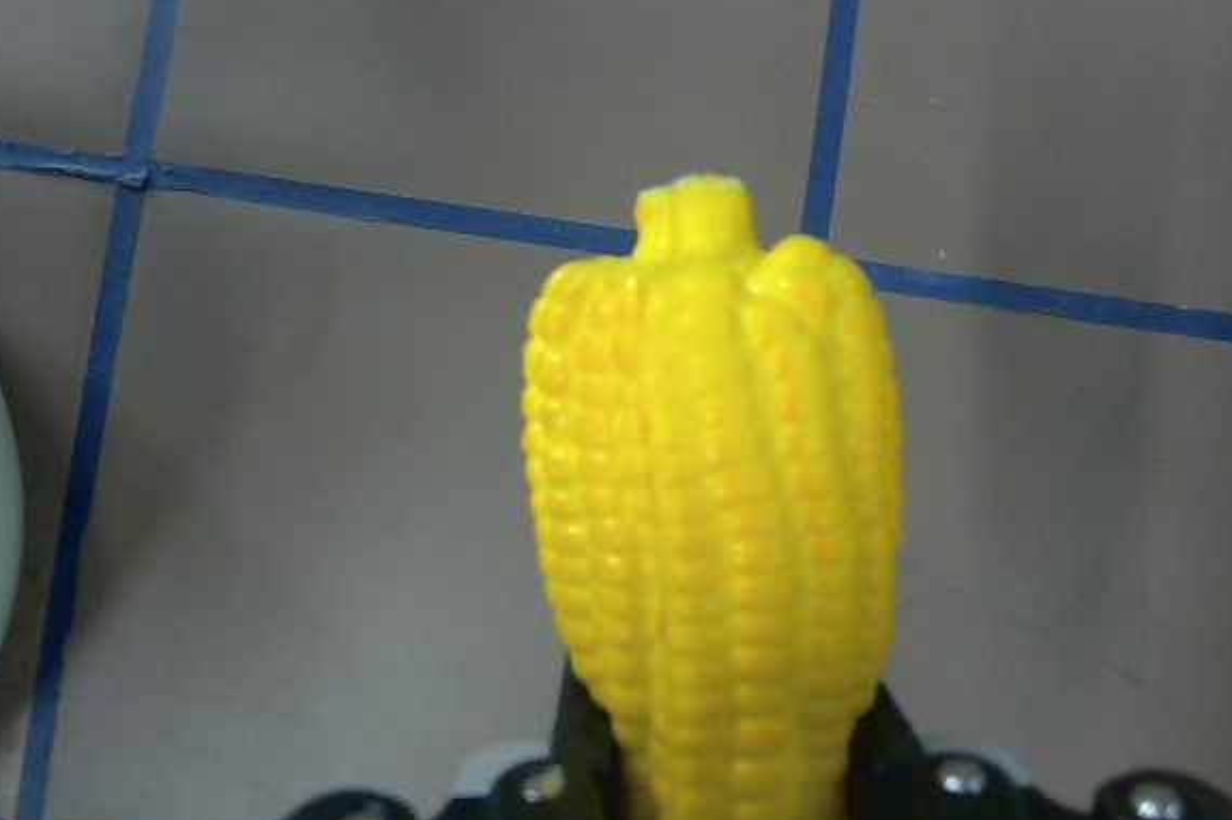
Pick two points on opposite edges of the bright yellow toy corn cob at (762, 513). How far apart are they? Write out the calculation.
Actual size ≈ 4.7 cm
Opposite edges: (531, 513), (900, 513)
Apparent size = 900 - 531 = 369 px
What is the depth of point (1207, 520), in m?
0.34
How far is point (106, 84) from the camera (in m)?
0.36
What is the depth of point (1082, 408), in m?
0.34
